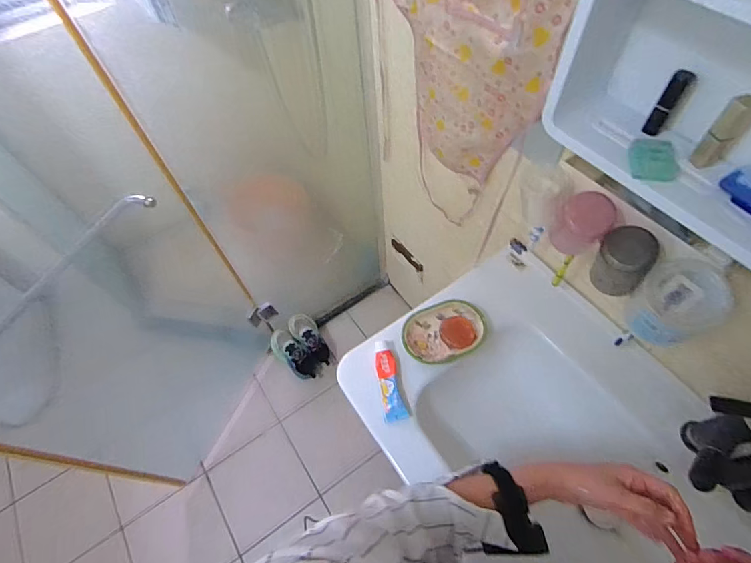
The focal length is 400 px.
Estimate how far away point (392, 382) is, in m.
0.69
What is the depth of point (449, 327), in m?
0.71
